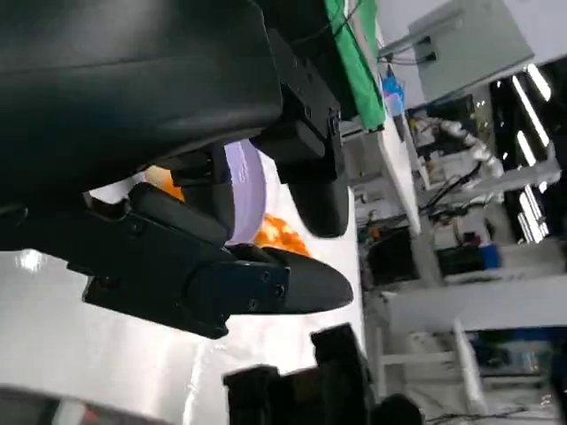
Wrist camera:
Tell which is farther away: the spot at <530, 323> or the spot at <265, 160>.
spot at <530, 323>
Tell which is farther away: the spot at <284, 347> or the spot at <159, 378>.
spot at <284, 347>
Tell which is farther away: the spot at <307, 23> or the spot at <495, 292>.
spot at <495, 292>
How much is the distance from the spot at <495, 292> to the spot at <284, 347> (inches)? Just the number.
131.3
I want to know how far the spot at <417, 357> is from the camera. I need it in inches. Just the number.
118.1
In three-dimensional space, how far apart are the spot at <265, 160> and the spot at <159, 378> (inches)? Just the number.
13.6
